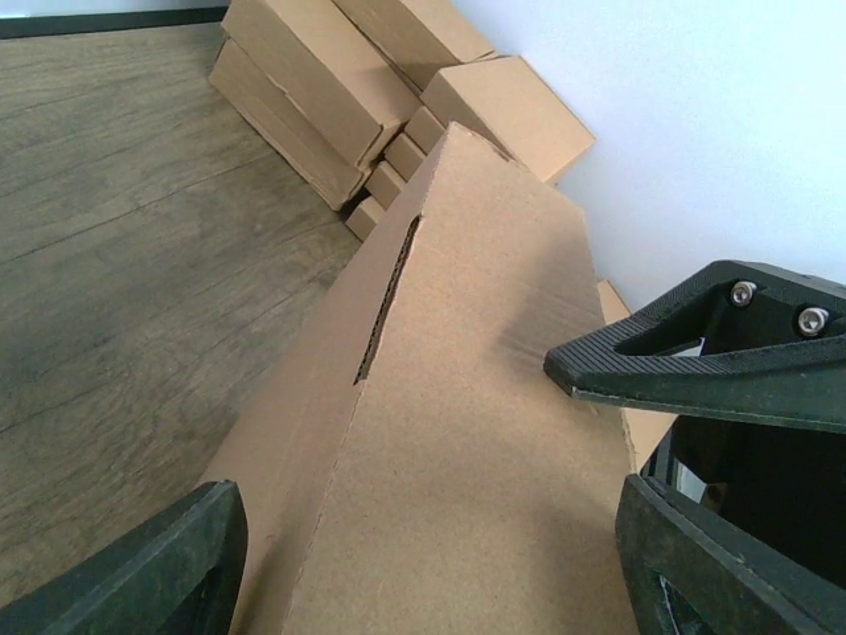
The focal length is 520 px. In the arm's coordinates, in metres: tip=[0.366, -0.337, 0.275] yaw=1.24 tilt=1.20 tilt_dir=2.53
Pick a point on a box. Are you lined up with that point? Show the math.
Box: pixel (450, 398)
Where the gripper would land, going straight down: (431, 511)
Error right in the picture ≈ 0.003 m
Error up in the picture ≈ 0.023 m
Picture right, in the arm's axes = (cos(yaw), sin(yaw)) = (cos(1.24), sin(1.24)) = (0.325, 0.946)
Picture up, in the arm's axes = (-sin(yaw), cos(yaw)) = (-0.946, 0.325)
Move = error right × picture right + error up × picture up = 0.003 × (0.325, 0.946) + 0.023 × (-0.946, 0.325) = (-0.021, 0.010) m
Target = tip + move = (0.366, -0.337) + (-0.021, 0.010) = (0.345, -0.327) m
Distance to move = √((-0.021)² + 0.010²) = 0.023 m
Lined up (within 0.02 m)? 0.023 ≥ 0.02, so no
